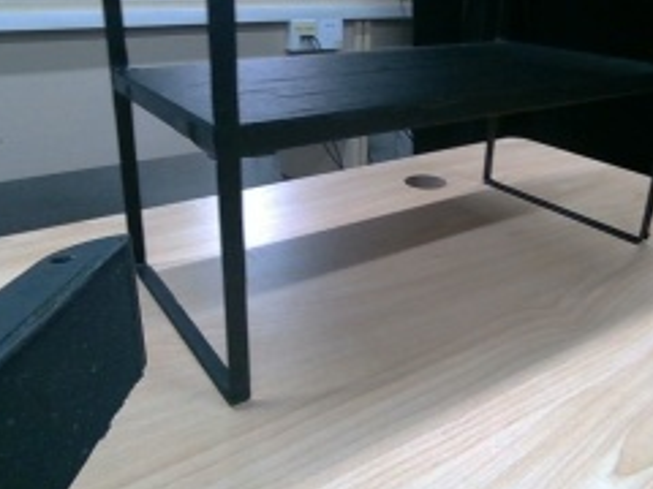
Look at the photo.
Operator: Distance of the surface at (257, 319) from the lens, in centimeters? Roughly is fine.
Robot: ~51 centimeters
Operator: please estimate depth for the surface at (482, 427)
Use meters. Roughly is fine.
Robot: ~0.38 meters
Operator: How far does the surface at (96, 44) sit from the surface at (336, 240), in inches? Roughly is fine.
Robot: ~48 inches
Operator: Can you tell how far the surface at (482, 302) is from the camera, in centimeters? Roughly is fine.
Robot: ~53 centimeters
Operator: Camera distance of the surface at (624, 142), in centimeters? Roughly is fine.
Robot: ~136 centimeters
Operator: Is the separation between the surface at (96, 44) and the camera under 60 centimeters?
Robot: No
